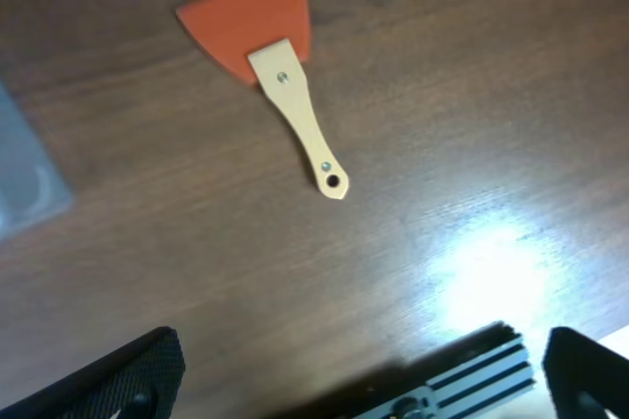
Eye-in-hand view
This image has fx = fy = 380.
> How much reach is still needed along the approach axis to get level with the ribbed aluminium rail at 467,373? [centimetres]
18.2 centimetres
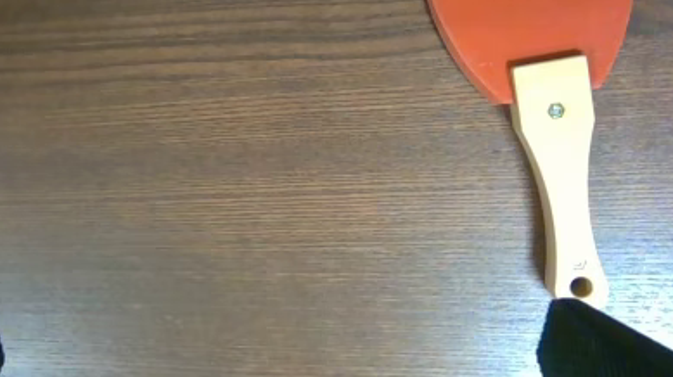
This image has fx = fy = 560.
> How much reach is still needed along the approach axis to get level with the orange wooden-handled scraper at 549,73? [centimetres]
18.5 centimetres
